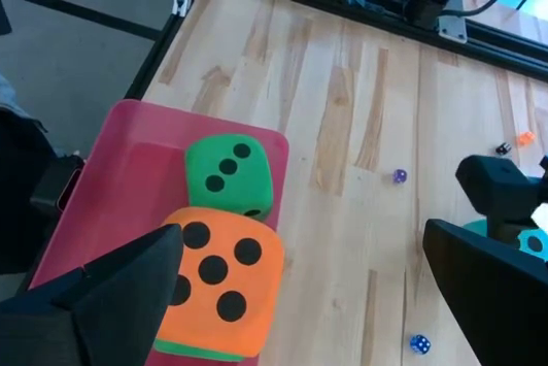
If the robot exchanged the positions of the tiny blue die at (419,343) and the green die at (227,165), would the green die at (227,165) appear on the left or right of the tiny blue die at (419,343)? right
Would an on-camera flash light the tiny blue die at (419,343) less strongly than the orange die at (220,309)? yes
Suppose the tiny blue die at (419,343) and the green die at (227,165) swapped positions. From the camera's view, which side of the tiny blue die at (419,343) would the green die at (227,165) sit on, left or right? right
